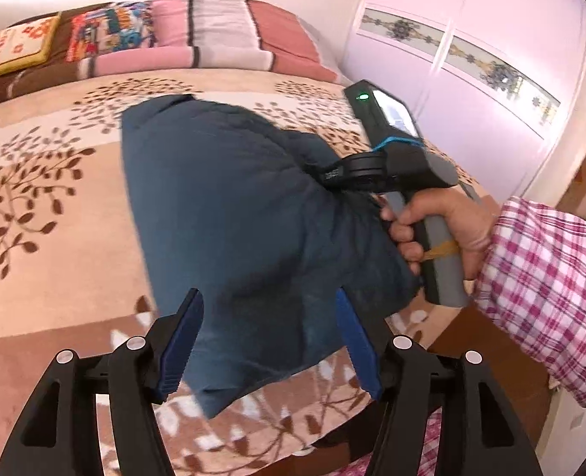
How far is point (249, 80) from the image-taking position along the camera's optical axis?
2.549ft

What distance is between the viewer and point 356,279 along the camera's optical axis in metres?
0.19

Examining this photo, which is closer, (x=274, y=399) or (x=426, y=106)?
(x=274, y=399)

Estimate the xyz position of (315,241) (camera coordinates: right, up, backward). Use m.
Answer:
(0.016, -0.003, -0.183)

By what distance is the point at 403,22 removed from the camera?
1.25 m

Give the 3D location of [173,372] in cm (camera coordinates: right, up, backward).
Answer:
(-3.8, -4.5, -7.1)

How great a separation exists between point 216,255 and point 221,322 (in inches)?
1.65

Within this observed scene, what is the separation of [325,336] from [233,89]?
73.1 centimetres

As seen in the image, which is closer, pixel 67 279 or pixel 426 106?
pixel 67 279

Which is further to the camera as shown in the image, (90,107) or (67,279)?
(90,107)

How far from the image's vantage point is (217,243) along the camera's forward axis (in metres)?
0.16

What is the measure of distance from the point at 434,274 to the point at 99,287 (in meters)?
0.31

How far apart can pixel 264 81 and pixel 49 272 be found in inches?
34.77

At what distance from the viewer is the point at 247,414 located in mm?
179

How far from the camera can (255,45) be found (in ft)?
3.09

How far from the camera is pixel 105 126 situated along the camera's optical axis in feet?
1.24

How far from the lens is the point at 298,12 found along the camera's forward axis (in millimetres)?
1261
